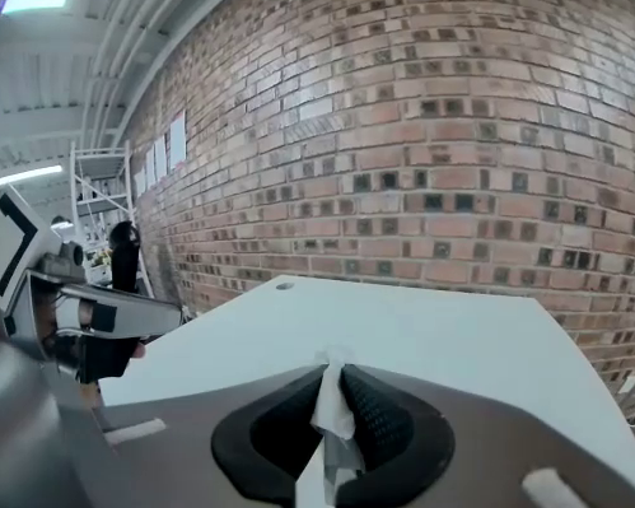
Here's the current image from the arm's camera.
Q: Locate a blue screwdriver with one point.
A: No blue screwdriver visible.
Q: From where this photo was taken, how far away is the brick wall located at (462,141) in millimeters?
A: 357
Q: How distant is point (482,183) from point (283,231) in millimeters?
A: 613
